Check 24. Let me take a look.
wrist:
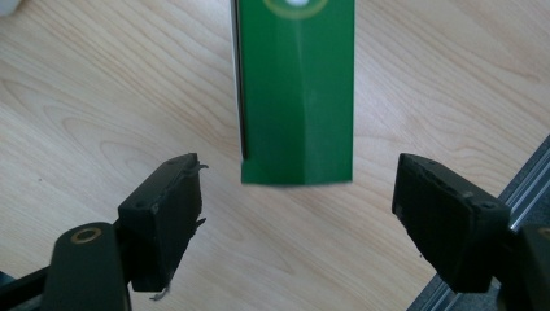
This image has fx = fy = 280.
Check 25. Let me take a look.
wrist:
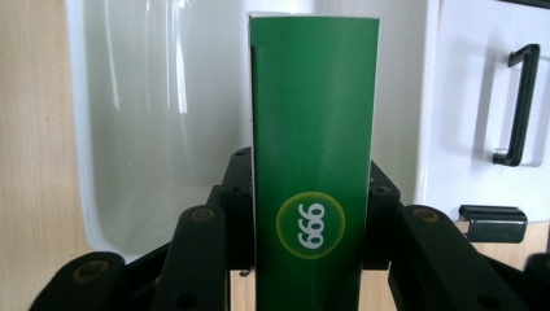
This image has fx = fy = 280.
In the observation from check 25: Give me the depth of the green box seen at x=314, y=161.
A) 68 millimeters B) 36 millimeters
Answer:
A
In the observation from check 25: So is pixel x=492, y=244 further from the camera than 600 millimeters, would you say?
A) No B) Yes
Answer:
A
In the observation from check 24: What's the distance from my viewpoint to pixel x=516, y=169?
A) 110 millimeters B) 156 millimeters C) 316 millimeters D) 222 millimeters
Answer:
D
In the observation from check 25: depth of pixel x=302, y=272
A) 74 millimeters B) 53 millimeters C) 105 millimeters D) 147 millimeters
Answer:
A
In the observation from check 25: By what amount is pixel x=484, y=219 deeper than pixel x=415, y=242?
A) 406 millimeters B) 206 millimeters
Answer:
B
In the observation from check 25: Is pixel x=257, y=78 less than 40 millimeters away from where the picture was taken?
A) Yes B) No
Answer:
B
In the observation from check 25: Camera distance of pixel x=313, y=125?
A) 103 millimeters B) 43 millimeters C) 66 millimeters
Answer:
C
